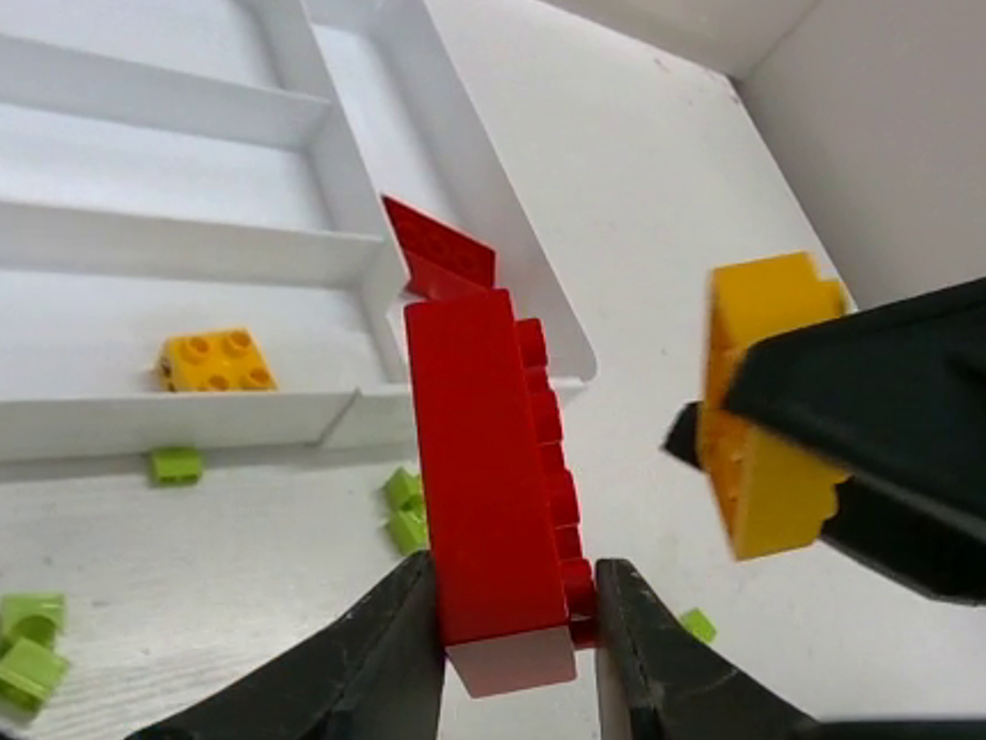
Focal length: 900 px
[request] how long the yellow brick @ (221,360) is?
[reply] 1.4 inches.
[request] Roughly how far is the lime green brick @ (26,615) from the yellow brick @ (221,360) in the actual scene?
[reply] 4.4 inches.
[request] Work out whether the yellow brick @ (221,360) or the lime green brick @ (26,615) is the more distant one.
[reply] The yellow brick.
